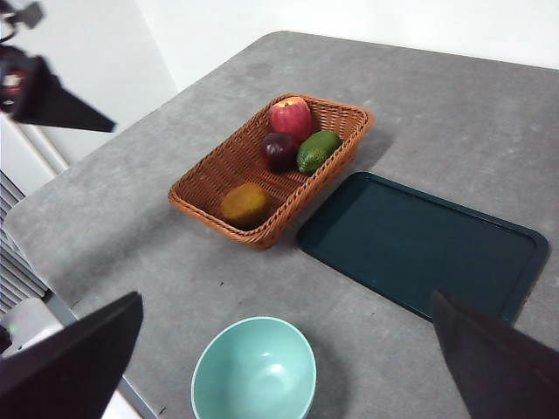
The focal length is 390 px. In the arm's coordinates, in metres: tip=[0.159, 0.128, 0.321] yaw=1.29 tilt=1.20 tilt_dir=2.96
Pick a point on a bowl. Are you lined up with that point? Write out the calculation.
Bowl: at (254, 371)
Where the gripper would land if lowered straight down: below the picture
Gap right in the picture ~ -0.108 m
Gap up in the picture ~ 0.118 m
Picture right, in the arm's axes = (cos(yaw), sin(yaw)) = (cos(1.29), sin(1.29)) = (0.277, 0.961)
Picture up, in the arm's axes = (-sin(yaw), cos(yaw)) = (-0.961, 0.277)
Move = gap right * picture right + gap up * picture up = -0.108 * (0.277, 0.961) + 0.118 * (-0.961, 0.277) = (-0.143, -0.071) m
Target = tip + move = (0.159, 0.128) + (-0.143, -0.071) = (0.016, 0.057) m
Length of the move = sqrt((-0.143)**2 + (-0.071)**2) = 0.160 m
Lined up (within 0.02 m)? 0.160 >= 0.02, so no
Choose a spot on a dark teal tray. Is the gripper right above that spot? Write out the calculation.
Dark teal tray: at (419, 245)
Where the gripper would land if lowered straight down: below the picture
Gap right in the picture ~ 0.095 m
Gap up in the picture ~ 0.253 m
Picture right, in the arm's axes = (cos(yaw), sin(yaw)) = (cos(1.29), sin(1.29)) = (0.277, 0.961)
Picture up, in the arm's axes = (-sin(yaw), cos(yaw)) = (-0.961, 0.277)
Move = gap right * picture right + gap up * picture up = 0.095 * (0.277, 0.961) + 0.253 * (-0.961, 0.277) = (-0.217, 0.161) m
Target = tip + move = (0.159, 0.128) + (-0.217, 0.161) = (-0.058, 0.289) m
Length of the move = sqrt((-0.217)**2 + 0.161**2) = 0.270 m
Lined up (within 0.02 m)? 0.270 >= 0.02, so no
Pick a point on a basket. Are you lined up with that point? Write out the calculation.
Basket: at (219, 223)
Where the gripper would land if lowered straight down: below the picture
Gap right in the picture ~ -0.146 m
Gap up in the picture ~ 0.287 m
Picture right, in the arm's axes = (cos(yaw), sin(yaw)) = (cos(1.29), sin(1.29)) = (0.277, 0.961)
Picture up, in the arm's axes = (-sin(yaw), cos(yaw)) = (-0.961, 0.277)
Move = gap right * picture right + gap up * picture up = -0.146 * (0.277, 0.961) + 0.287 * (-0.961, 0.277) = (-0.316, -0.061) m
Target = tip + move = (0.159, 0.128) + (-0.316, -0.061) = (-0.157, 0.067) m
Length of the move = sqrt((-0.316)**2 + (-0.061)**2) = 0.322 m
Lined up (within 0.02 m)? 0.322 >= 0.02, so no
